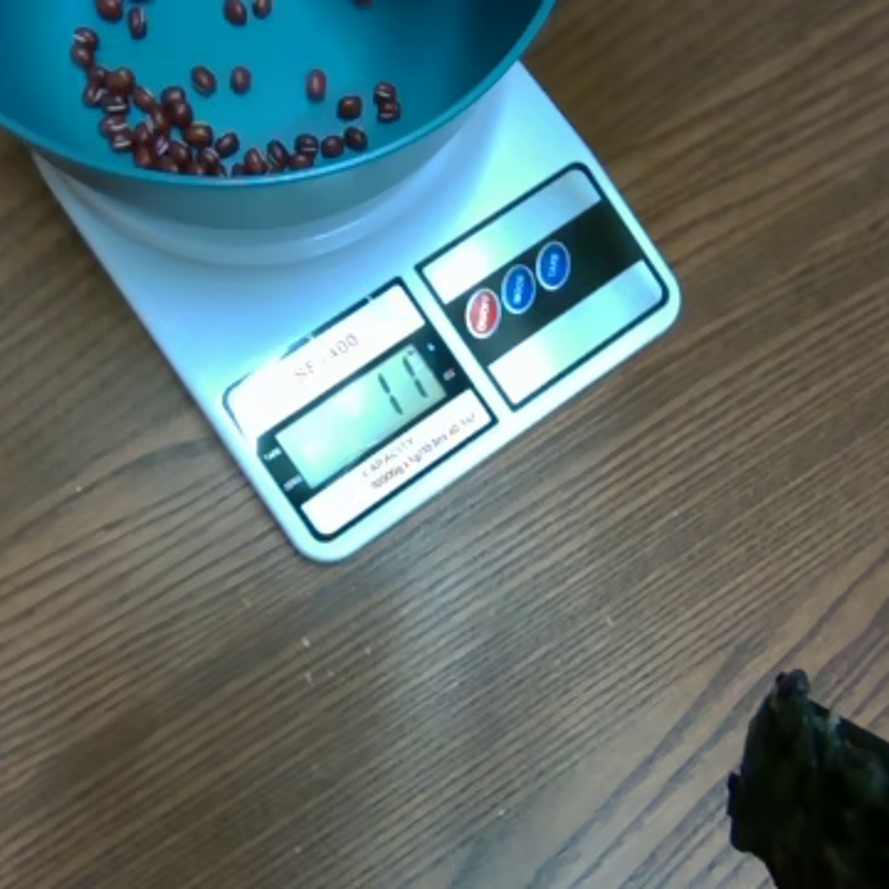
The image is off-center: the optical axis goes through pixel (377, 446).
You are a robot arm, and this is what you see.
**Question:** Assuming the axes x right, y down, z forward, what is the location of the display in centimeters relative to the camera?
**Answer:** (0.3, -1.6, 24.8)

